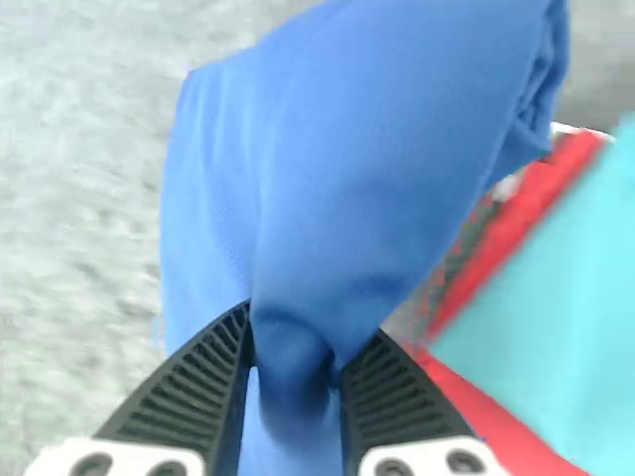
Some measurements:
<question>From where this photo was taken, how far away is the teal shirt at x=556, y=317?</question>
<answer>It's 0.200 m away.</answer>
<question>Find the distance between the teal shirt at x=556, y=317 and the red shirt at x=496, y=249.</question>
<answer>Approximately 0.042 m.</answer>
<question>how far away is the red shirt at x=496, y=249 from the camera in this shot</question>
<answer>0.223 m, roughly.</answer>
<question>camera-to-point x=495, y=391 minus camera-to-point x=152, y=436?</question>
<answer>It's 0.133 m farther away.</answer>
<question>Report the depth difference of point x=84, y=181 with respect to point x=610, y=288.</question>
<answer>About 0.067 m further away.</answer>
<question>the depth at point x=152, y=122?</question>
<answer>The depth is 0.257 m.</answer>
